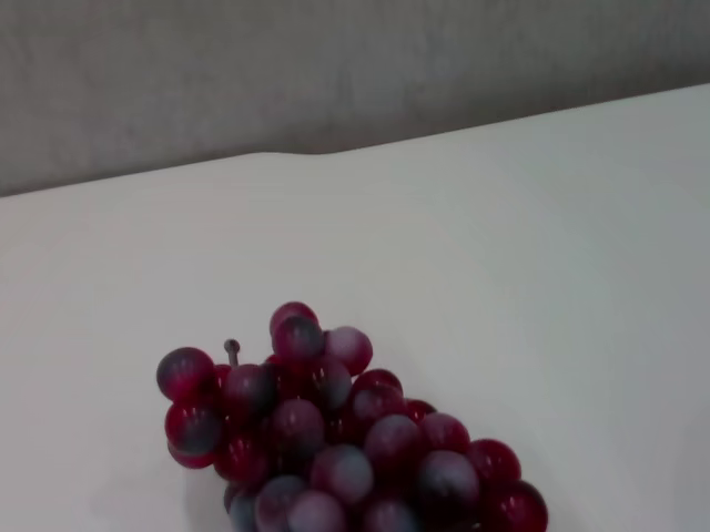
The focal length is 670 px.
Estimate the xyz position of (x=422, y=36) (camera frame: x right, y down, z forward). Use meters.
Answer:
(0.047, -0.147, 0.428)

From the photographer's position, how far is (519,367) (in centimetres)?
29.1

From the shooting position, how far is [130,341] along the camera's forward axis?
1.010 ft

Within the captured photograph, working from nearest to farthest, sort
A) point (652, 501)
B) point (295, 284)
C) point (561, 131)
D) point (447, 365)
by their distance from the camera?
1. point (652, 501)
2. point (447, 365)
3. point (295, 284)
4. point (561, 131)

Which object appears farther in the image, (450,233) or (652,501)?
(450,233)

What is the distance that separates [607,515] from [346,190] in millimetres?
225

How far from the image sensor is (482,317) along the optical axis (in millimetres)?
313

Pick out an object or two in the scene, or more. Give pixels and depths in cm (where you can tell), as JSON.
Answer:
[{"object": "grape", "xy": [334, 438]}, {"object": "white table", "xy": [533, 255], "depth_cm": 34.6}]

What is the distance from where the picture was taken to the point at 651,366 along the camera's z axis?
290mm

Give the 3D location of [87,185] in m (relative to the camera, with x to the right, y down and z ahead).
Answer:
(-0.154, -0.049, 0.403)

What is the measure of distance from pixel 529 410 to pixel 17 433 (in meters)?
0.20

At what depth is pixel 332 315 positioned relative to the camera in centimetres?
31.6

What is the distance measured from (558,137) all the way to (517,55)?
0.07 metres

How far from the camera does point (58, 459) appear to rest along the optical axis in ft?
0.86

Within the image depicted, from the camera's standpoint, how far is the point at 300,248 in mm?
355

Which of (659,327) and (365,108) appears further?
(365,108)

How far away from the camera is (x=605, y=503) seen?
9.57 inches

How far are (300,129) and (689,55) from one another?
1.027ft
